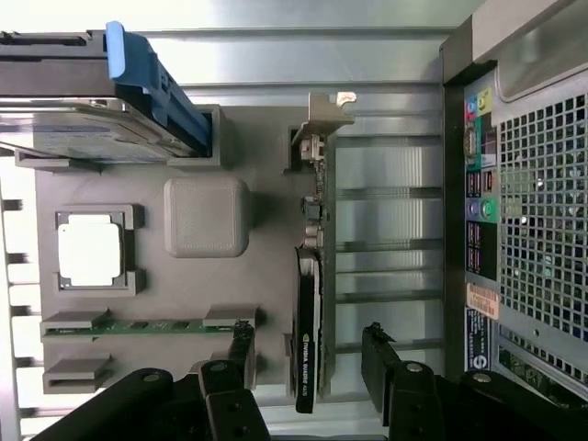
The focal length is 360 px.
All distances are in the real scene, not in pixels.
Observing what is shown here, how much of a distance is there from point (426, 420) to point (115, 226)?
233 mm

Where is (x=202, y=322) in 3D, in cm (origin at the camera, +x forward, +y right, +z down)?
(26.1, -6.5, 7.1)

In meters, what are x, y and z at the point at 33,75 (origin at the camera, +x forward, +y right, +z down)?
(0.112, -0.082, -0.047)

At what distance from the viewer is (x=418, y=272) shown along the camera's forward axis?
0.922ft

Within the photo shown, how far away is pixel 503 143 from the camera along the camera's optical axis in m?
0.216

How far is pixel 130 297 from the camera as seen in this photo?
26.7 cm

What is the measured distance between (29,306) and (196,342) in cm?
13.1

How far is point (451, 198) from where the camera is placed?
26.0 cm

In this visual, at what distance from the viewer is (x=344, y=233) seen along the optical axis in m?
0.278

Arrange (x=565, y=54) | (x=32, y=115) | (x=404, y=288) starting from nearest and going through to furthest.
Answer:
(x=32, y=115) < (x=565, y=54) < (x=404, y=288)

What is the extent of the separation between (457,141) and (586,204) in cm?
11.2

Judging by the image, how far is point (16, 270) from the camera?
0.270 metres

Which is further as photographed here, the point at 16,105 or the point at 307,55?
the point at 307,55

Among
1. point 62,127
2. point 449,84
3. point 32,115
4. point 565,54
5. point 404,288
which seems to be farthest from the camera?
point 404,288

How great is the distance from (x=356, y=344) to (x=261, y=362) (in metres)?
0.075

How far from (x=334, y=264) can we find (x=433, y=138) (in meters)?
0.122

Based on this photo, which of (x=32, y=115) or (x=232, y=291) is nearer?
(x=32, y=115)

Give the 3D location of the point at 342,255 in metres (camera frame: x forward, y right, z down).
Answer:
(0.279, 0.038, 0.024)

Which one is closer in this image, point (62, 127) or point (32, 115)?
point (32, 115)

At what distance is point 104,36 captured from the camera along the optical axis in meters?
0.113

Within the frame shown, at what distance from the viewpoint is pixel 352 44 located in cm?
26.8

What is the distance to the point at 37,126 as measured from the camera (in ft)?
0.469

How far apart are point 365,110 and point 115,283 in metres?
0.221
